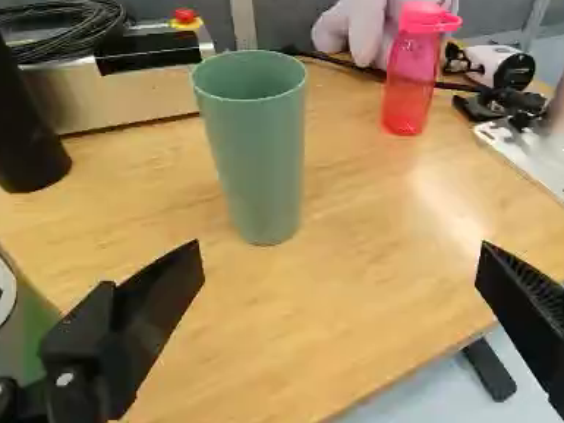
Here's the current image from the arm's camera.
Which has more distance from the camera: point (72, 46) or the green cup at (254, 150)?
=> Point (72, 46)
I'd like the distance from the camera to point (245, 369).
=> Approximately 11.1 inches
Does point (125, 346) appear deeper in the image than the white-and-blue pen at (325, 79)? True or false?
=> I can't spot any white-and-blue pen.
